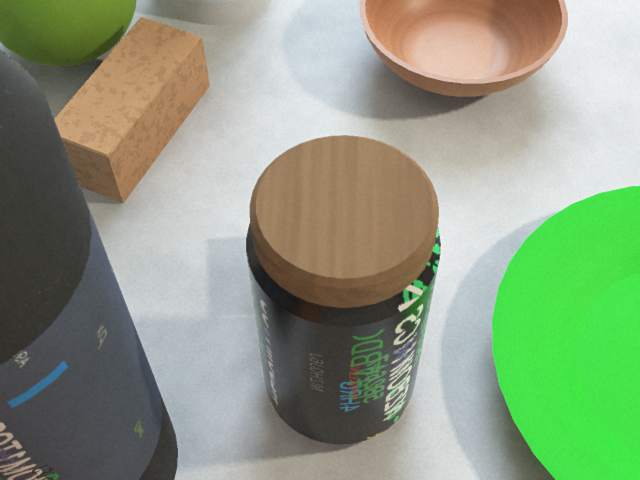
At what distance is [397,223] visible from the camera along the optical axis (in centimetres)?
25.0

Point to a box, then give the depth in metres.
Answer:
(132, 107), 0.393 metres

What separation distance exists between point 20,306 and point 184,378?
175 millimetres

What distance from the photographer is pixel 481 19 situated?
1.539ft

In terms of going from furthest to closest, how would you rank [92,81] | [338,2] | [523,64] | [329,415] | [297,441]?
[338,2], [523,64], [92,81], [297,441], [329,415]

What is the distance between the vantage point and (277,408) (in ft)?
1.097

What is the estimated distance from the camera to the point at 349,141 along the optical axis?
10.55 inches

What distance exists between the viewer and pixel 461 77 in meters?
0.445

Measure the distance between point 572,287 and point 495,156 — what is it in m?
0.084

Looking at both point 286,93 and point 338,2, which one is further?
point 338,2

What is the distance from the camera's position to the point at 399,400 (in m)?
0.321

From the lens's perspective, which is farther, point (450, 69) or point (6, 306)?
point (450, 69)

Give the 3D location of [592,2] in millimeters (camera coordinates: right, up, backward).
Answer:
(153, 133, -483)

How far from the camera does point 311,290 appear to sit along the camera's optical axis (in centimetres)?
24.5

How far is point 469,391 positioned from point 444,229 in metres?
0.081

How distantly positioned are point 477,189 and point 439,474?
141mm

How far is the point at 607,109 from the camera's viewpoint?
1.436ft

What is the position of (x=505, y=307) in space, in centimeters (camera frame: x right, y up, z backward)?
(7.6, -2.8, -35.4)
